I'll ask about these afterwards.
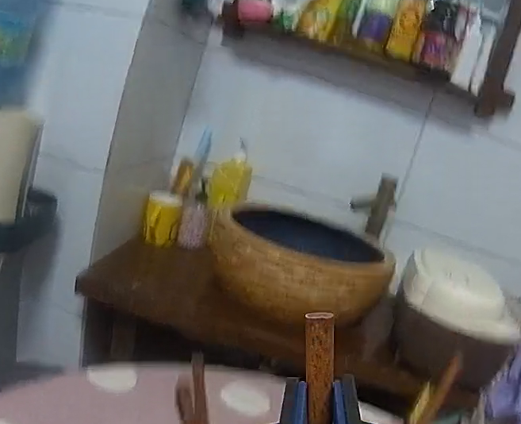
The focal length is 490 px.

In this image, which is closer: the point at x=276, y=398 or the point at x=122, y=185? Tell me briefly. Looks like the point at x=276, y=398.
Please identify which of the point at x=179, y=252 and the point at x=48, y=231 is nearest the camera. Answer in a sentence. The point at x=48, y=231 is nearer the lens.
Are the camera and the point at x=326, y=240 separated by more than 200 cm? No.
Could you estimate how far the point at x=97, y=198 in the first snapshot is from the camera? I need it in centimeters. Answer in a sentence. Its depth is about 89.9 cm.
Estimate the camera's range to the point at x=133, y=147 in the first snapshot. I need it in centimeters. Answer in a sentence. The point at x=133, y=147 in the first snapshot sits about 98.9 cm away.
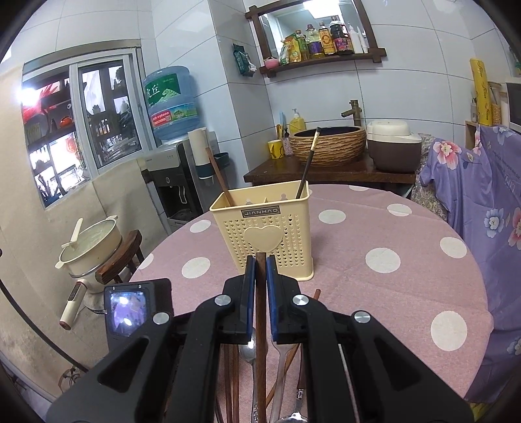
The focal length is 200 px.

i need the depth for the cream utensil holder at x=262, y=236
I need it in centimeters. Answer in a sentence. It's roughly 29.0 cm from the lens.
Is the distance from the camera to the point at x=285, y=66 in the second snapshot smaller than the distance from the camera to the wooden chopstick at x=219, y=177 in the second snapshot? No.
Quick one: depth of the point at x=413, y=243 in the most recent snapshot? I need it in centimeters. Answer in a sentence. It's about 31.3 cm away.
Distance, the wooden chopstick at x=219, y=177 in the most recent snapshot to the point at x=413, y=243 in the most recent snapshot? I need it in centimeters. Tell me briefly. ~39.8 cm
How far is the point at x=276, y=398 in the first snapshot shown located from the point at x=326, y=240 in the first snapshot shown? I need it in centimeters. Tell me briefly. Around 53.6 cm, point to point.
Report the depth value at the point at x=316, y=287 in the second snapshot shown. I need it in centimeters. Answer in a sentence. Its depth is about 30.1 cm.
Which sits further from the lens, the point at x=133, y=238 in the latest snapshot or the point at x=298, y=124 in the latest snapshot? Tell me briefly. The point at x=298, y=124 in the latest snapshot, by depth.
